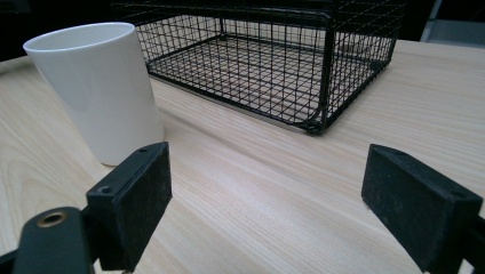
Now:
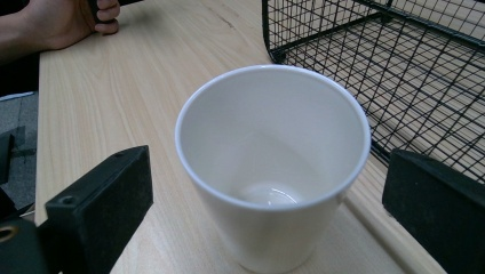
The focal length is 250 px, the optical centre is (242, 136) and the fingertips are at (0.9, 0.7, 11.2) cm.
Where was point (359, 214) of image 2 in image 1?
[197, 126]
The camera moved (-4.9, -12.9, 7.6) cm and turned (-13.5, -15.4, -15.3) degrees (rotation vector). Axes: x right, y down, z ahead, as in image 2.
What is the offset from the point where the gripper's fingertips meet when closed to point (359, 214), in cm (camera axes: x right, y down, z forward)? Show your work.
In image 1: (197, 126)
Lens distortion: small
With the camera's turn undone = (197, 126) rotated by (13.5, 15.4, 15.3) degrees = (276, 63)
Parallax in y = 63 − 214 = -151 px
Pixels from centre = 63 − 136 = -73 px
Depth = (focal length × move down − pixels from centre × move ahead) / parallax = (250 × (-12.9) − (-73) × 7.6) / (-151) = (-3225 − (-554.8)) / (-151) = -2670.2 / (-151) = 17.7 cm
Right of the camera ≈ 8.4 cm
Down from the camera ≈ 5.5 cm
Offset = (right, down, depth) − fingertips = (8.4, 5.5, 17.7) − (0.9, 0.7, 11.2) = (7.5, 4.8, 6.5) cm
Would the fingertips close on that exact spot? no
